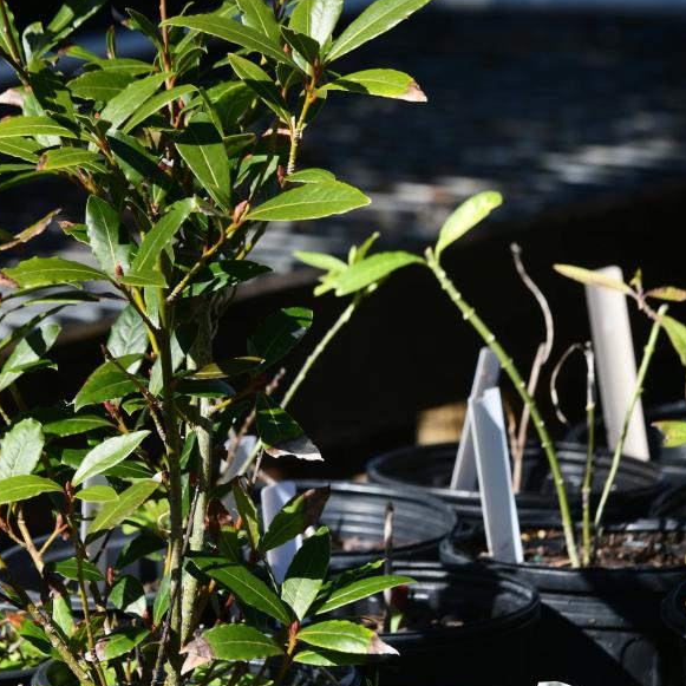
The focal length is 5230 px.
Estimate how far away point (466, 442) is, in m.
3.141
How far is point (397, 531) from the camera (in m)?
3.226
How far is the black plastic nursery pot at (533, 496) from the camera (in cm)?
333.4
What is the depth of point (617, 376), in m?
3.262
